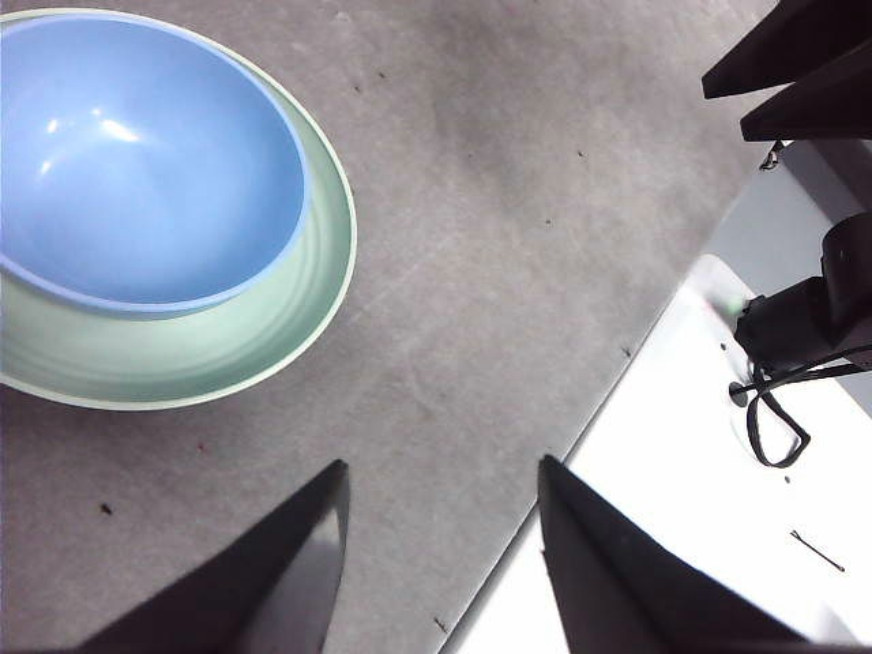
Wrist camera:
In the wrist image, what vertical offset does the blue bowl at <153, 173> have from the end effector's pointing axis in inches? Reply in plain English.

Should be 1.5 inches up.

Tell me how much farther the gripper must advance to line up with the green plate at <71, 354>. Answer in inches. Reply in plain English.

About 4.1 inches, forward only.

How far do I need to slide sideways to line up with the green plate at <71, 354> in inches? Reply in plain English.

5.4 inches to the left, more or less.

